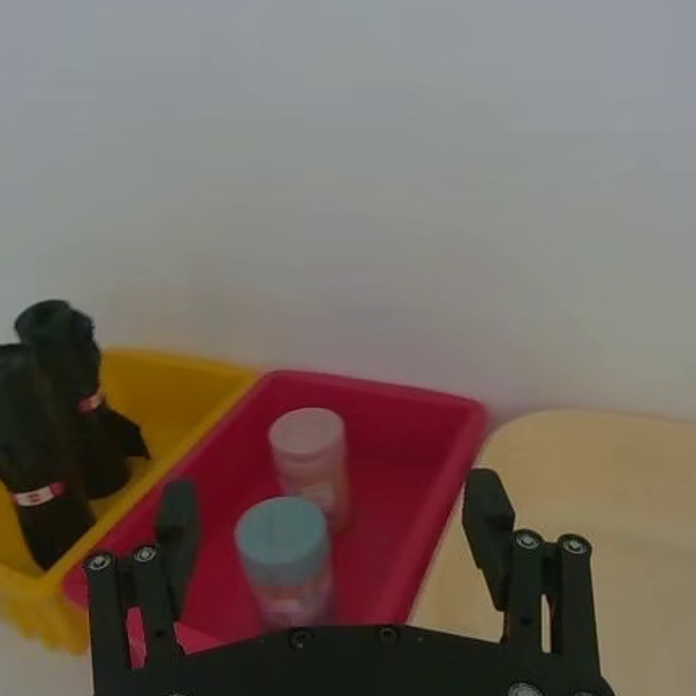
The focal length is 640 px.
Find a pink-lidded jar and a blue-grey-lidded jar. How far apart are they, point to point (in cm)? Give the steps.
Pink-lidded jar: pixel (308, 437), depth ~ 41.6 cm
Blue-grey-lidded jar: pixel (282, 534), depth ~ 34.2 cm
Gap across the image ~ 4.5 cm
Depth gap = 41.6 - 34.2 = 7.4 cm
Total distance = sqrt(gap across the image**2 + depth gap**2) = sqrt(4.5**2 + 7.4**2) = 8.7 cm
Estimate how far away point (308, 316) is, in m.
0.500
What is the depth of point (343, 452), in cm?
42.1
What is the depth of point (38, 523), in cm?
42.2
